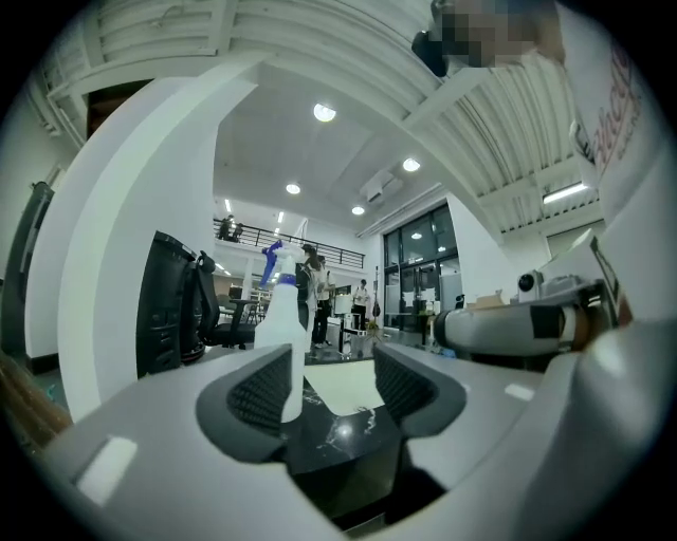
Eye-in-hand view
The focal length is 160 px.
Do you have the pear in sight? No.
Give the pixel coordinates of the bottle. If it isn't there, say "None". (280,316)
